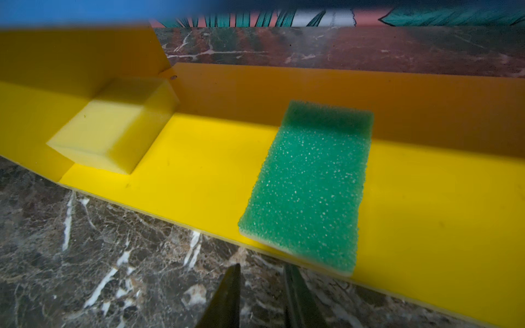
<question>Which way must the pale yellow sponge located at <113, 125> move to reach the green sponge located at <309, 187>, left or right?</question>
<answer>right</answer>
<question>Is the width of the green sponge located at <309, 187> greater than 120 mm? Answer yes or no.</question>
<answer>no</answer>
<question>To bring the pale yellow sponge located at <113, 125> over to the green sponge located at <309, 187>, does the robot need to move it down or up in the image?</question>
<answer>down</answer>
